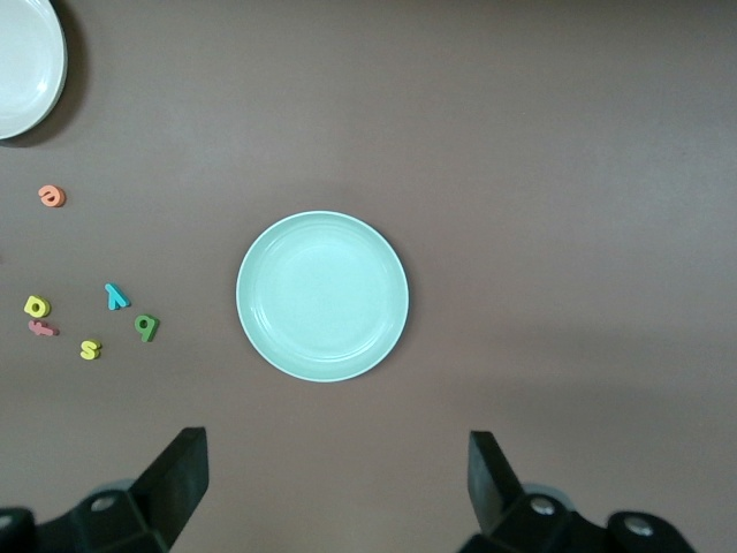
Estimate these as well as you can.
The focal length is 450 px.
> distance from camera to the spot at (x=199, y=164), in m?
0.527 metres or so.
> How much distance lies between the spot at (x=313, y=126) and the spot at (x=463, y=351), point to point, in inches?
~12.5 inches
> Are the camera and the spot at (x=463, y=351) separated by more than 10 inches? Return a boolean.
true
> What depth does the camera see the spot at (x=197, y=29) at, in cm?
About 50.6 centimetres from the camera.
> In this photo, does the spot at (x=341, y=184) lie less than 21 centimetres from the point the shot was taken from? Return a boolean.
false
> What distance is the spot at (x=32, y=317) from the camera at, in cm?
56.8 centimetres or so.
